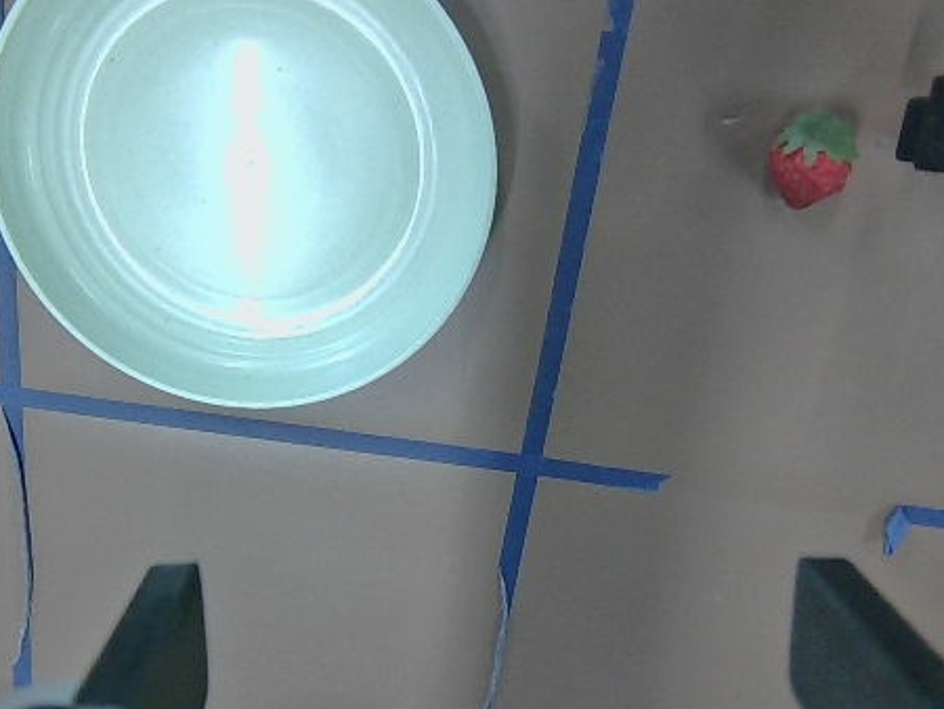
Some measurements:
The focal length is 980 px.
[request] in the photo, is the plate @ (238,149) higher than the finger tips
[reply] Yes.
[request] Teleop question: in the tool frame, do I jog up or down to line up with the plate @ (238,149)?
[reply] It's up.
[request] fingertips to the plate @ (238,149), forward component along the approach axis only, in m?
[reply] Approximately 0.243 m.
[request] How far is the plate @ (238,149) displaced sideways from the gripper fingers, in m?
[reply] 0.091 m to the left, approximately.
